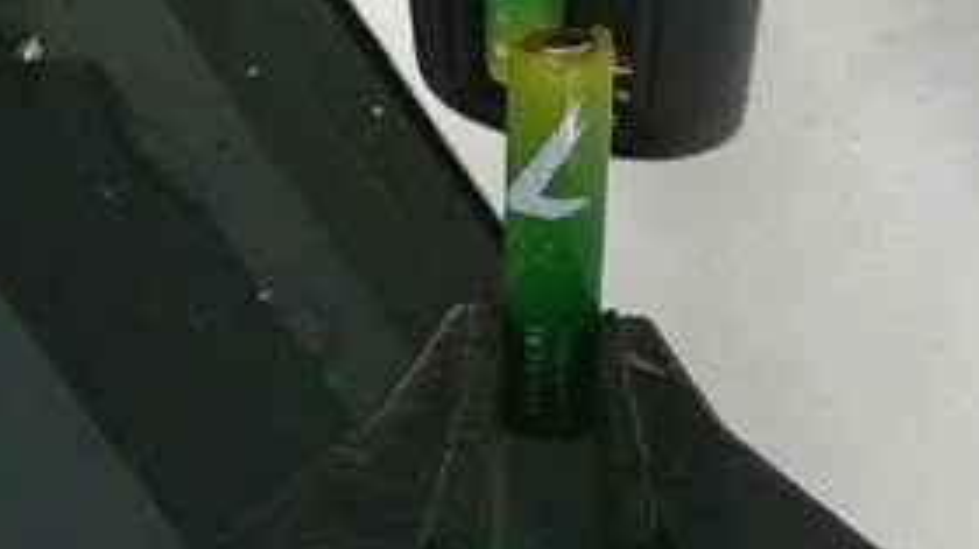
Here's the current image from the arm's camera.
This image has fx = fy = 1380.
What length does the green battery at (561,68) have?
a) 0.025 m b) 0.042 m
b) 0.042 m
Camera distance of the green battery at (561,68)?
a) 0.061 m b) 0.274 m c) 0.129 m
c) 0.129 m
